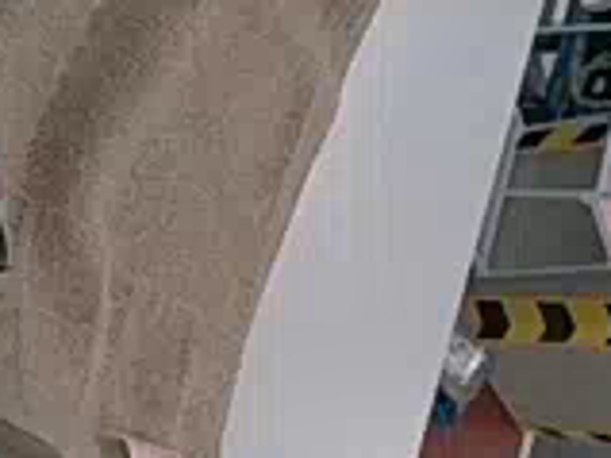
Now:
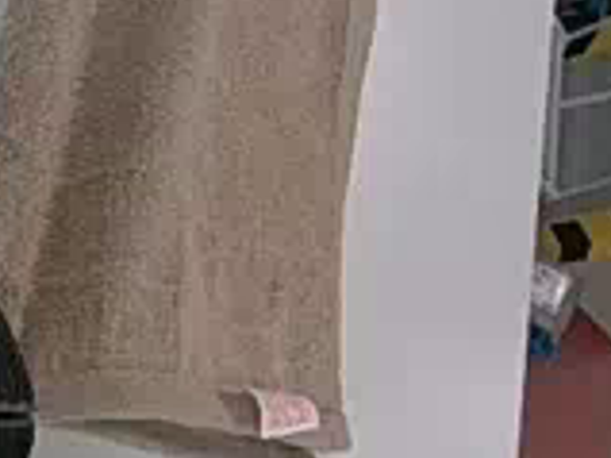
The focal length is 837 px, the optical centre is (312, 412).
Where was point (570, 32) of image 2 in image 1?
[528, 124]
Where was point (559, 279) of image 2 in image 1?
[473, 353]
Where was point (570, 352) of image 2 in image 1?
[471, 422]
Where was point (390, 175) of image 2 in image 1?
[326, 268]
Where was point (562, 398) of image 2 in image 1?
out of view
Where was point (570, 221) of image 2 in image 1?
[494, 300]
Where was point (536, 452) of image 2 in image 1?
out of view
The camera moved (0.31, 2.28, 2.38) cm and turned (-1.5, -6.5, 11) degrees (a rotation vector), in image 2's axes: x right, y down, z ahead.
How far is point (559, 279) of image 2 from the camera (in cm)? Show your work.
Match in image 1: (473, 353)
Lens distortion: small
With the camera's turn undone = (473, 353) rotated by (1.5, 6.5, -11) degrees = (557, 289)
Shift in y = 289 - 279 = 10 px
Pixels from centre = 289 - 412 = -123 px
Depth = (focal length * move down - pixels from centre * move ahead) / shift = (837 * 2.28 - (-123) * 2.38) / 10 = (1908.36 - (-292.74)) / 10 = 2201.1 / 10 = 220.1 cm
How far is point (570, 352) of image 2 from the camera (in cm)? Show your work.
Match in image 1: (471, 422)
Lens distortion: small
With the camera's turn undone = (471, 422) rotated by (1.5, 6.5, -11) degrees = (568, 359)
Shift in y = 359 - 352 = 7 px, too small to triangulate
Estimated depth ~ 269.5 cm
